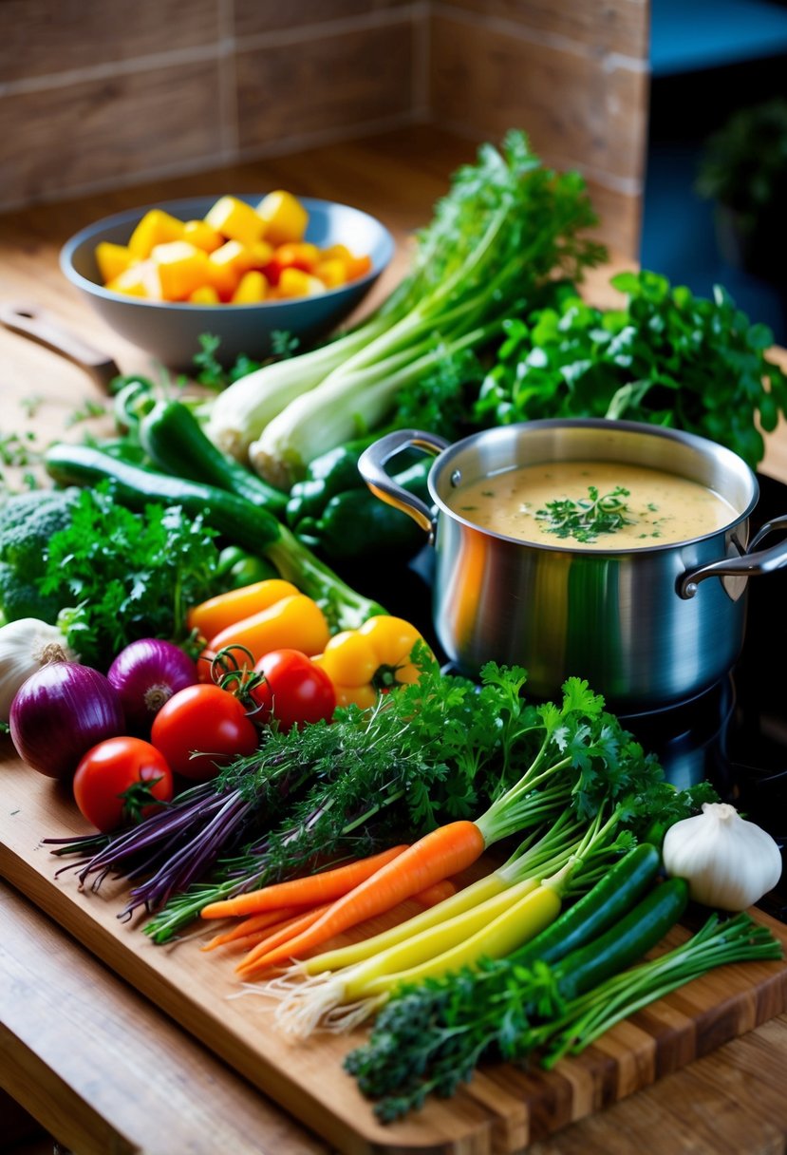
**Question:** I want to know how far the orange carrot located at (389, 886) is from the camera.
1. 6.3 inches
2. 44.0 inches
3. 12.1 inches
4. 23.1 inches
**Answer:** 2.

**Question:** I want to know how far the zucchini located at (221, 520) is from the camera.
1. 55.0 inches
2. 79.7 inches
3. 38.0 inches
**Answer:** 1.

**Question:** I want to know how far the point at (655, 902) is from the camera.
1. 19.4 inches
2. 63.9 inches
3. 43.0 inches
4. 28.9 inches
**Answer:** 3.

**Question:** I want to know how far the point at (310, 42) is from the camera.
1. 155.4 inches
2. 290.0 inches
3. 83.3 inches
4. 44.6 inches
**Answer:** 3.

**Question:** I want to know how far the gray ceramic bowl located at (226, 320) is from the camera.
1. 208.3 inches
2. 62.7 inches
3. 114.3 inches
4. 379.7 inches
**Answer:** 2.

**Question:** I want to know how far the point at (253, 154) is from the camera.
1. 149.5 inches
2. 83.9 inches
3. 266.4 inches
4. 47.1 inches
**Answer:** 2.

